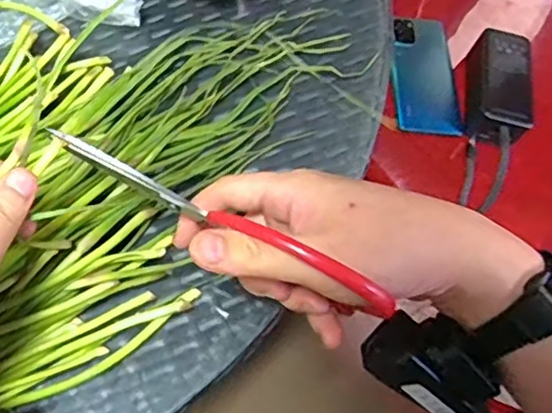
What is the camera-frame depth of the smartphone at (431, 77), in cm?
71.8
